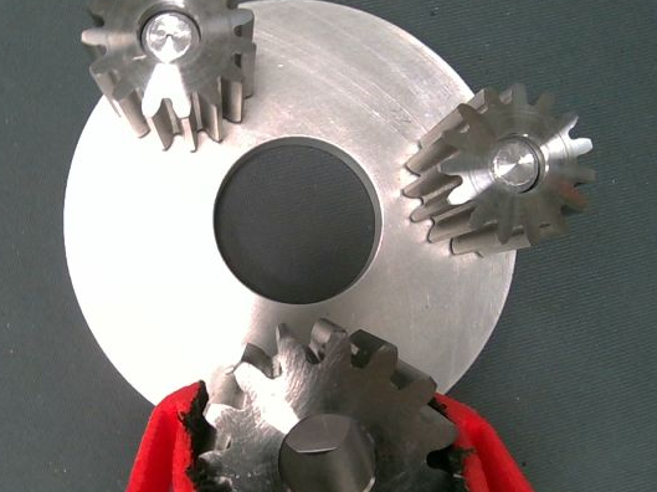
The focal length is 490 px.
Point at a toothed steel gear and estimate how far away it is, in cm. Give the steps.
Pixel: (497, 168)
Edge pixels: (484, 90), (513, 249)
Size in pixels = √((513 − 484)² + (249 − 90)²) = 162 px
Physical size ≈ 4.1 cm
Distance = focal length × physical size ÷ size in pixels = 490 × 4.1 ÷ 162 = 12.4 cm
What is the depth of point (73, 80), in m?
0.14
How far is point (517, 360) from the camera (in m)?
0.15
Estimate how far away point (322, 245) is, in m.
0.15
